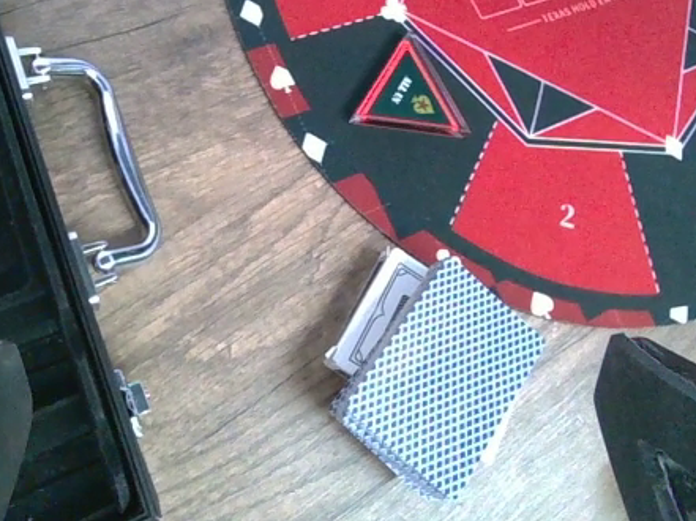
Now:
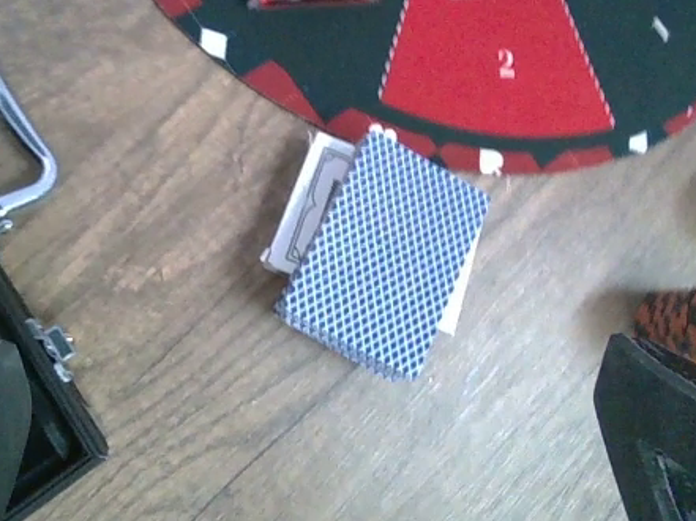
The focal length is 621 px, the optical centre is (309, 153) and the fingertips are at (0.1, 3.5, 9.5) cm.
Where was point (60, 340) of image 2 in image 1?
[140, 394]
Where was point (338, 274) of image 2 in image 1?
[400, 385]
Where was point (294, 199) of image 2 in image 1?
[365, 305]
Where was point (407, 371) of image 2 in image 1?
[448, 493]
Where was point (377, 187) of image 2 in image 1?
[446, 309]
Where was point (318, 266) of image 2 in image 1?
[382, 373]
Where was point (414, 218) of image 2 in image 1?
[474, 346]
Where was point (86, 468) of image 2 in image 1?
out of view
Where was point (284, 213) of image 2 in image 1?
[353, 317]
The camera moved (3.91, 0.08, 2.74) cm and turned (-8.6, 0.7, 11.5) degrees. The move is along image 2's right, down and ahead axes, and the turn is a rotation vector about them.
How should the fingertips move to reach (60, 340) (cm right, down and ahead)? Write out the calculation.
In image 1: (140, 394)
Lens distortion: small
With the camera's turn undone = (140, 394) rotated by (8.6, -0.7, -11.5) degrees = (180, 321)
Parallax in x = 180 - 60 = 120 px
Pixels from centre = 180 - 309 = -129 px
Depth = (focal length * move right - pixels from centre * move ahead) / parallax = (621 * 3.91 - (-129) * 2.74) / 120 = (2428.11 - (-353.46)) / 120 = 2781.57 / 120 = 23.2 cm
Right of the camera = (x - centre x) * depth / focal length = (60 - 309) * 23.2 / 621 = -9.3 cm
Down from the camera = (y - centre y) * depth / focal length = (340 - 153) * 23.2 / 621 = 7.0 cm
Offset = (right, down, depth) - fingertips = (-9.3, 7.0, 23.2) - (0.1, 3.5, 9.5) = (-9.4, 3.5, 13.7) cm
Would closing now pinch that exact spot? no
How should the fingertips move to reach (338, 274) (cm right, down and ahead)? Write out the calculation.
In image 1: (400, 385)
Lens distortion: small
With the camera's turn undone = (400, 385) rotated by (8.6, -0.7, -11.5) degrees = (422, 263)
Parallax in x = 422 - 338 = 84 px
Pixels from centre = 422 - 309 = 113 px
Depth = (focal length * move right - pixels from centre * move ahead) / parallax = (621 * 3.91 - 113 * 2.74) / 84 = (2428.11 - 309.62) / 84 = 2118.49 / 84 = 25.2 cm
Right of the camera = (x - centre x) * depth / focal length = (338 - 309) * 25.2 / 621 = 1.2 cm
Down from the camera = (y - centre y) * depth / focal length = (274 - 153) * 25.2 / 621 = 4.9 cm
Offset = (right, down, depth) - fingertips = (1.2, 4.9, 25.2) - (0.1, 3.5, 9.5) = (1.1, 1.4, 15.7) cm
Would closing now pinch that exact spot? no
